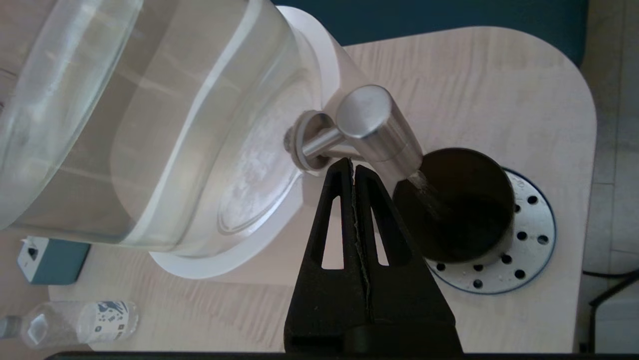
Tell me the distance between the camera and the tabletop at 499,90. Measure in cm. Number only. 35.9
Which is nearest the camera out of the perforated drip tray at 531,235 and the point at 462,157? point at 462,157
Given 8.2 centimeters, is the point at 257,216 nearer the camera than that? no
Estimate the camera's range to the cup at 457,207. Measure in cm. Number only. 20.8
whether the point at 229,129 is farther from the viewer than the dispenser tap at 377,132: yes
